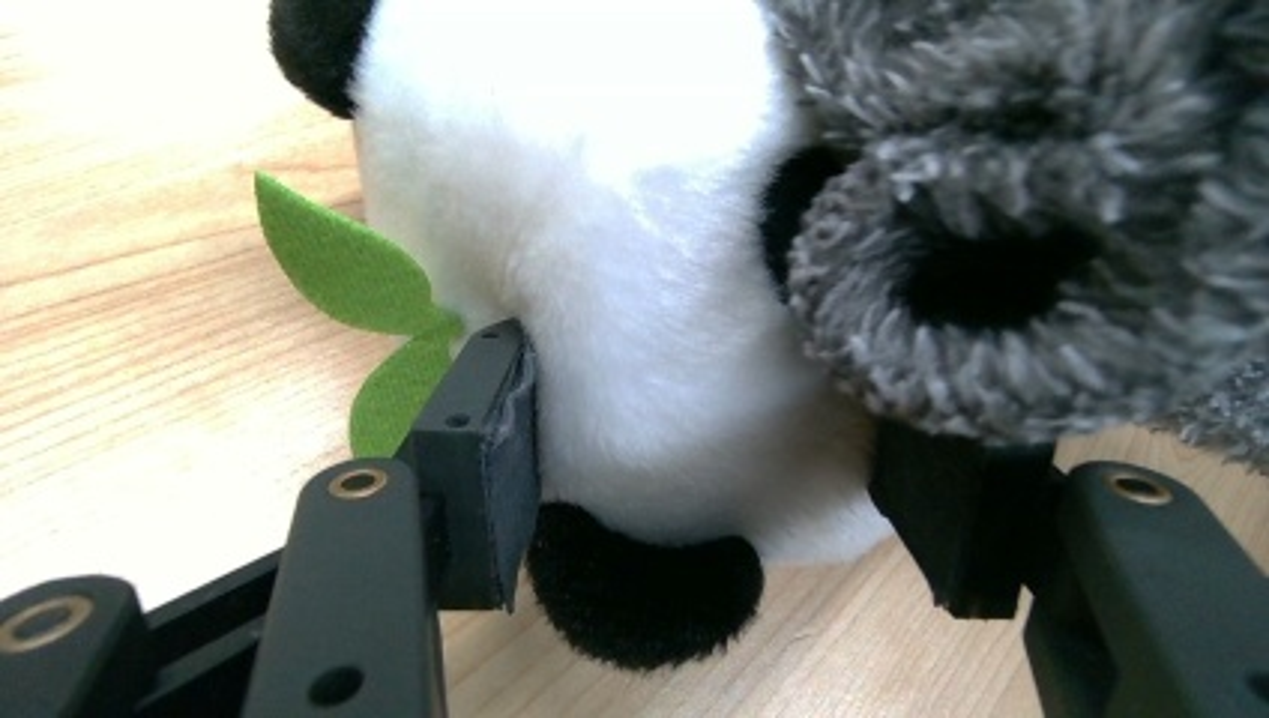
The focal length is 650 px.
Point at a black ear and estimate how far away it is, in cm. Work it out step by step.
Pixel: (650, 605)
Opposite edges: (530, 573), (750, 617)
Apparent span = √((750 - 530)² + (617 - 573)²) = 224 px
Physical span ≈ 3.0 cm
Depth = focal length × physical span / apparent span = 650 × 3.0 / 224 = 8.7 cm
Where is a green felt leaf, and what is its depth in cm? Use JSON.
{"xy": [399, 384], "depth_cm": 12.4}
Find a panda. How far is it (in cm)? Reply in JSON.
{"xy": [597, 169], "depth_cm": 7.6}
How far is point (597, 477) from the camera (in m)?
0.085
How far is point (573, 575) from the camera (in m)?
0.083
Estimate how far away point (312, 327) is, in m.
0.144
